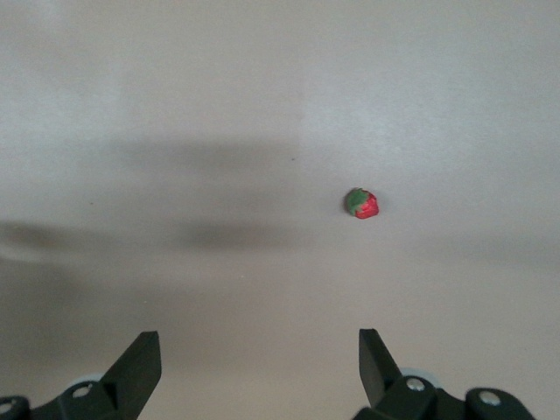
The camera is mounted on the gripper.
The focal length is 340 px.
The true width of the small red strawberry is 34 millimetres.
